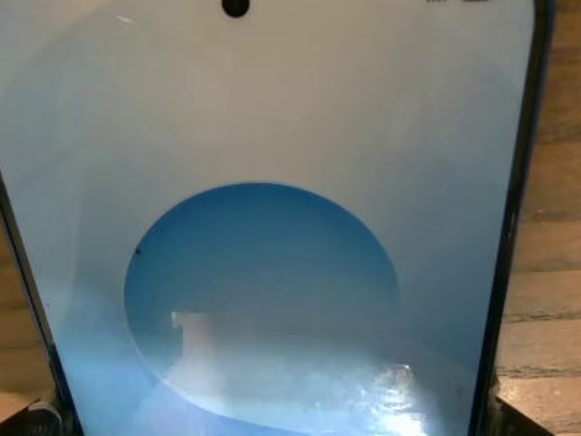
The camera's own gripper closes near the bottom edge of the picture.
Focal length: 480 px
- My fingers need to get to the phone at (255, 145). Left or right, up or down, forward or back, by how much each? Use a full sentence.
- The phone at (255, 145) is 0.3 centimetres left, 5.7 centimetres up and 0.5 centimetres back.
